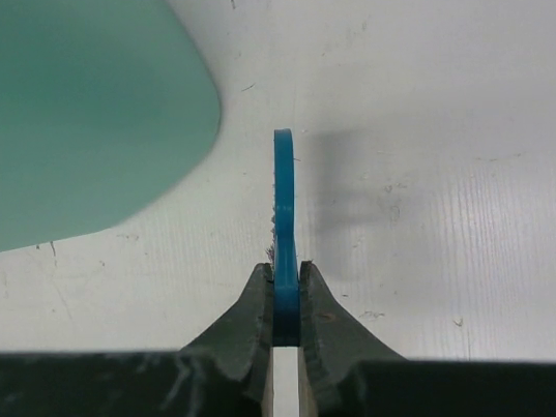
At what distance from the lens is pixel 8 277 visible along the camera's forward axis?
0.424 m

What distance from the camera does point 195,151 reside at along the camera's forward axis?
339 mm

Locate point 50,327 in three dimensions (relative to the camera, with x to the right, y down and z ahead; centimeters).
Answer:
(-21.1, 11.0, 41.2)

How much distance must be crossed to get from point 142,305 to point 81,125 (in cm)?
20.8

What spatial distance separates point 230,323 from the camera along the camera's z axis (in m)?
0.090

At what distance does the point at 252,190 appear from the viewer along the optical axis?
34.9cm

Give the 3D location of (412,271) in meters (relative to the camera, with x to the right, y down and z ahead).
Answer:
(0.097, 0.045, 0.314)

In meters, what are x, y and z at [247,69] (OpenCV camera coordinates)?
(-0.023, -0.108, 0.346)

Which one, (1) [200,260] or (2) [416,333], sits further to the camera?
(1) [200,260]

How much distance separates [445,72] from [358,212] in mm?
114

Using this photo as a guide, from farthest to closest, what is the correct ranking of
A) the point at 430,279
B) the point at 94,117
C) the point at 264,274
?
1. the point at 430,279
2. the point at 94,117
3. the point at 264,274

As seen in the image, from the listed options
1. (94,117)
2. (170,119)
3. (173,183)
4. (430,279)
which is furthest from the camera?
(173,183)

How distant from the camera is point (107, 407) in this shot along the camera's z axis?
30mm

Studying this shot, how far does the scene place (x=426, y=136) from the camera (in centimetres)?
30.9

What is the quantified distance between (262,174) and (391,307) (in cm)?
14.0

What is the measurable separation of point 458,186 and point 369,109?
84 millimetres

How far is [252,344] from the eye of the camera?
0.079 meters

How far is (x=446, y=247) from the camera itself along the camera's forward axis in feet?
1.007

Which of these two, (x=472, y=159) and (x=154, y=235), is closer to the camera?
(x=472, y=159)

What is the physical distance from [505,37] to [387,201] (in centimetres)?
13.4

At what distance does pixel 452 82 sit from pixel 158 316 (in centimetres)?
29.5

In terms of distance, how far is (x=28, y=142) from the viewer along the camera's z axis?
0.196 metres

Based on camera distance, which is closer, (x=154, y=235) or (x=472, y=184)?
(x=472, y=184)
